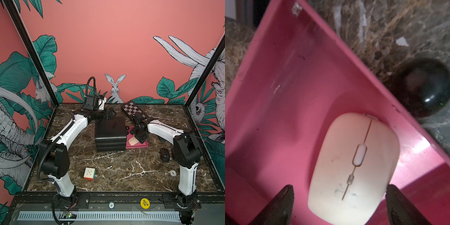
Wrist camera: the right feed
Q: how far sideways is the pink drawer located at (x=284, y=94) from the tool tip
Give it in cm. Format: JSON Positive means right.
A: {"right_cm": -5.1}
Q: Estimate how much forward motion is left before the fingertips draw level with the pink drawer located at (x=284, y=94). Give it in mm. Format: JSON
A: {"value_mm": 50}
